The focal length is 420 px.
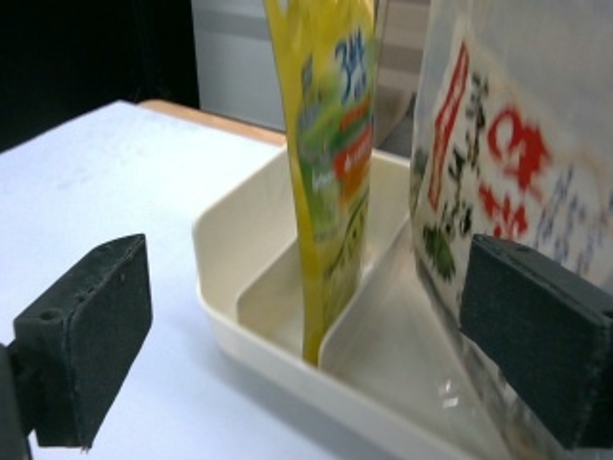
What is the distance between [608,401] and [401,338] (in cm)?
21.1

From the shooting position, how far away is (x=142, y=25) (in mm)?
1271

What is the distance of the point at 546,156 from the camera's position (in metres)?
0.12

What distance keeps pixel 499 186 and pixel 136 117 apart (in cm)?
49.1

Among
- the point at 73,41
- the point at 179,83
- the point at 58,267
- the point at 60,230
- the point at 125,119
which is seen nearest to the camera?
the point at 58,267

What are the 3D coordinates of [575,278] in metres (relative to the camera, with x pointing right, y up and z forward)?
(0.048, -0.009, 0.079)

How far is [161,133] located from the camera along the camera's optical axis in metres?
0.49

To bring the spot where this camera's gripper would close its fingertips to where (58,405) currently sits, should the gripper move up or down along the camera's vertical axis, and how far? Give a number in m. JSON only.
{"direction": "down", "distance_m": 0.021}

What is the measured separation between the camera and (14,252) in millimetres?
324

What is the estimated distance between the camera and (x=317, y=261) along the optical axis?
0.557 ft

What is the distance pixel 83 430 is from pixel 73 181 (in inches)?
16.01

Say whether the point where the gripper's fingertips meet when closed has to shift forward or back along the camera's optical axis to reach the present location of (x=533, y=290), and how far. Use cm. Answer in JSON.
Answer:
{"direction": "back", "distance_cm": 3.4}

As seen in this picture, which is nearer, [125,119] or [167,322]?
[167,322]

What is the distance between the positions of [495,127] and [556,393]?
92 mm

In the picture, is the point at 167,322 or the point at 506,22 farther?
the point at 167,322

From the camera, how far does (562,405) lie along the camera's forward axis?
0.07 m

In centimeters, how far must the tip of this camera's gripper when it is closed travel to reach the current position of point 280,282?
14.6

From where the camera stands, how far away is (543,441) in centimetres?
16.4

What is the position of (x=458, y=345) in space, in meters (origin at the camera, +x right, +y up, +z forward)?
(0.076, -0.058, 0.217)

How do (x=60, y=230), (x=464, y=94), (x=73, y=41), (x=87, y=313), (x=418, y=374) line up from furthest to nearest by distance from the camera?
(x=73, y=41)
(x=60, y=230)
(x=418, y=374)
(x=464, y=94)
(x=87, y=313)

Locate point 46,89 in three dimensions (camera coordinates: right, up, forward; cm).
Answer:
(-85.2, 46.3, 128.8)

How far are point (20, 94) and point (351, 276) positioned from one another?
144.9cm

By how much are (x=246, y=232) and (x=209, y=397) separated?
0.335 feet

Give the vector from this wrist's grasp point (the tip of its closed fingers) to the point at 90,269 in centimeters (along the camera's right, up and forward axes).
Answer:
(-4.0, -0.1, -3.7)

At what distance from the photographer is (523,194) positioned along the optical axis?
0.13m

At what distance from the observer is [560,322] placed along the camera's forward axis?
0.07 metres

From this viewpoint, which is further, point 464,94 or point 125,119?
point 125,119
